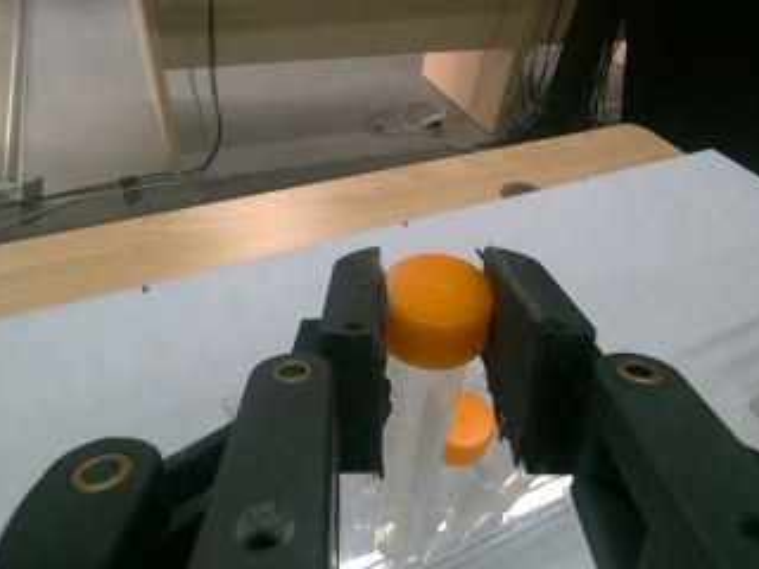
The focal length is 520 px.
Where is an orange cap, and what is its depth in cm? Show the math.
Position in the image: (473, 427)
Edge pixels: (461, 465), (480, 399)
Size in the image = √((480 − 461)² + (465 − 399)²) = 69 px
Physical size ≈ 2.1 cm
Distance = focal length × physical size / size in the image = 520 × 2.1 / 69 = 15.8 cm
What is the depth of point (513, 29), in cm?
164.7
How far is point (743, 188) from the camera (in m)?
0.517
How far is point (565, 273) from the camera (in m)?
0.396
